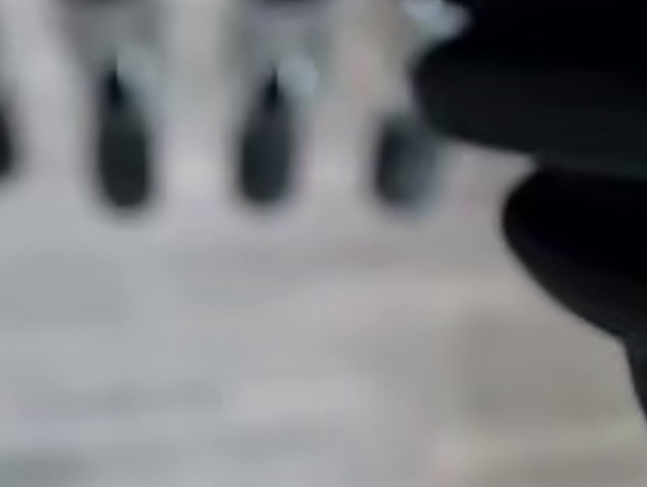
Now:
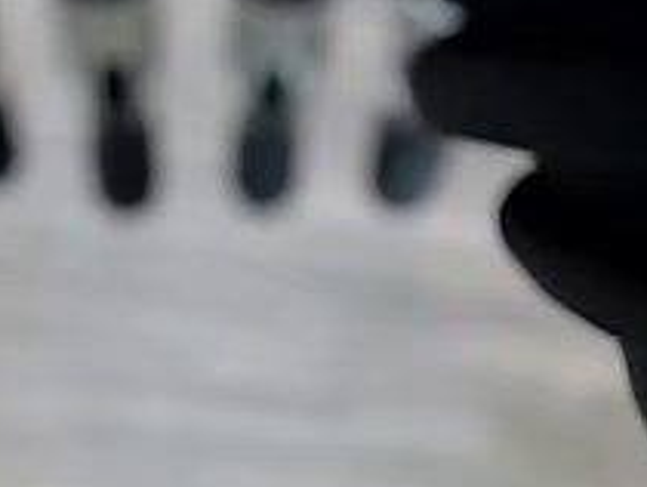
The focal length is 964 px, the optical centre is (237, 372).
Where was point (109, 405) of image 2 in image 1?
out of view
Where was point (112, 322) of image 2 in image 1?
out of view
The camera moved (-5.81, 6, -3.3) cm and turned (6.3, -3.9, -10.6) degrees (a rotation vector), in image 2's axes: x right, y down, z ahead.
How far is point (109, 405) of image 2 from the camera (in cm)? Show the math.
Same point in image 1: out of view, so can't triangulate
Depth ~ 61.3 cm
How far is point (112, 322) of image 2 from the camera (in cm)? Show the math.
Same point in image 1: out of view, so can't triangulate
Depth ~ 63.2 cm
